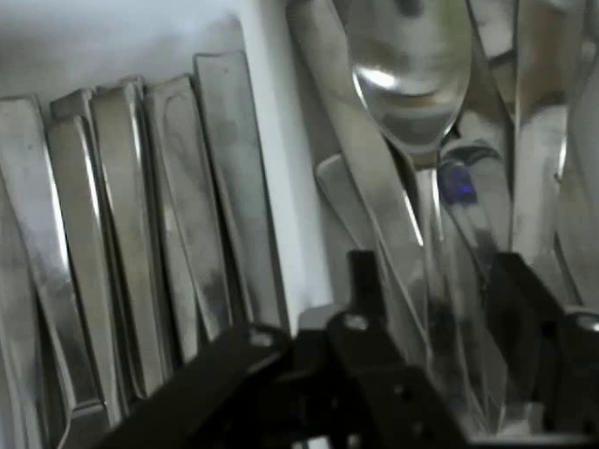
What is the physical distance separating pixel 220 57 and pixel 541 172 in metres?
0.110

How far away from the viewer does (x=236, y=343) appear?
0.383ft

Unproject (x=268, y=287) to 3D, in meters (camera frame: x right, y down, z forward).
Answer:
(-0.010, 0.020, 0.206)

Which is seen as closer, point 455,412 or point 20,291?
point 455,412

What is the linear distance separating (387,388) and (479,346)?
4.31 inches

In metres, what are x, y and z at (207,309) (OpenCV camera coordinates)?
(-0.029, 0.027, 0.207)

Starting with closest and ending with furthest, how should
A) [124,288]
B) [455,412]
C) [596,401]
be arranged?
[596,401], [455,412], [124,288]

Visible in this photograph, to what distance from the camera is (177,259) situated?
212 mm

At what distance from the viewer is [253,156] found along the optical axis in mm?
208

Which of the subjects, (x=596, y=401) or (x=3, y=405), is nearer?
(x=596, y=401)

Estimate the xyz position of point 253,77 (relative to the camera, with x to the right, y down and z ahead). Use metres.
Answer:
(-0.014, -0.046, 0.200)

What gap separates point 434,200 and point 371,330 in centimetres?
9.2

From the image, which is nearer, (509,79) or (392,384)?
(392,384)

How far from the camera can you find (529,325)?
5.33 inches

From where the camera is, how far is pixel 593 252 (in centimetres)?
19.9

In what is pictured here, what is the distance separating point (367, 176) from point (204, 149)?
0.054 meters

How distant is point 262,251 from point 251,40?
6.7cm

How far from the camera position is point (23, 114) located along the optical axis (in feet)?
0.728

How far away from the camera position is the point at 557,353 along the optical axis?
0.119 metres

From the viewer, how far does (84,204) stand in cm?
21.6

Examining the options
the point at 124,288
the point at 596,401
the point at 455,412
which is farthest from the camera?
the point at 124,288

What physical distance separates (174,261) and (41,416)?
0.219 feet

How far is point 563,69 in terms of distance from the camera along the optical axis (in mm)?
205
